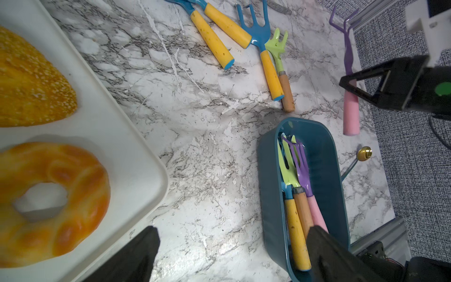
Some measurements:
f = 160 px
Query: Relative to the doughnut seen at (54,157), is a rightward gripper move in the camera view a move away from or toward it?
A. toward
B. away from
Result: B
Query: Pulling the doughnut toward the side edge of the photo it's closest to: left or right?
A. right
B. left
Result: B
Query: Suppose you tipped the photo onto its side so its top edge faced right. Which of the wooden handle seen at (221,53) or the doughnut would sit nearer the left edge?
A. the doughnut
B. the wooden handle
Result: A
Query: When a scanner sweeps this picture from top to bottom, does it reach the doughnut later than the wooden handle?
A. yes
B. no
Result: A
